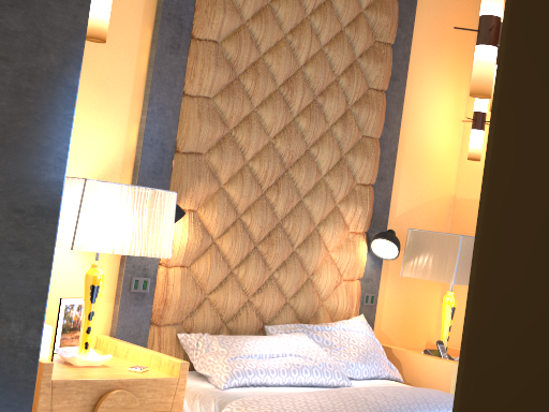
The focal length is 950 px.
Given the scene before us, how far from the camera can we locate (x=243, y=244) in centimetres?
513

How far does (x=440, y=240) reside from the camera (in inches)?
223

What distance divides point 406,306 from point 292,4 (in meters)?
2.18

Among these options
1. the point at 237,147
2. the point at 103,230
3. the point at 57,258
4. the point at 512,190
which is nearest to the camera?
the point at 512,190

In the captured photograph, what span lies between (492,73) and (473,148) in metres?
2.51

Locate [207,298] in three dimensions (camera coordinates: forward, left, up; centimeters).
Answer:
(504, 35, -49)

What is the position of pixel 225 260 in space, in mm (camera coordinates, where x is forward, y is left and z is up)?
(5102, 259, -289)

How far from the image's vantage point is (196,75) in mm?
4853

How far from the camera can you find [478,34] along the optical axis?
3675mm

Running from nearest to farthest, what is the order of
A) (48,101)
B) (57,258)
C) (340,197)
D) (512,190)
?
(512,190)
(48,101)
(57,258)
(340,197)

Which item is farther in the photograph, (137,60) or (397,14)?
(397,14)

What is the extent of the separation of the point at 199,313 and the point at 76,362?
100 centimetres

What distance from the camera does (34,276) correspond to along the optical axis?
10.0 feet

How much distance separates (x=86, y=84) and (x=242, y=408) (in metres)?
1.68

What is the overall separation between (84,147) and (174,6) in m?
0.85

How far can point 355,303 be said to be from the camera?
18.9ft

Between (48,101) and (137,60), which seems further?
(137,60)

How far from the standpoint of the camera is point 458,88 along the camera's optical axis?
6.43m

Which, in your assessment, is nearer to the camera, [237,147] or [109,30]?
[109,30]

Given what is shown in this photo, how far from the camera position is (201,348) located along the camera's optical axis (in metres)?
4.82

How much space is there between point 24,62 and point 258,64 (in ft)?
7.48

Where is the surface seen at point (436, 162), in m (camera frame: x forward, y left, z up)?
(6.34, -1.09, 0.29)

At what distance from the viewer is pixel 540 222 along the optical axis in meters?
0.50
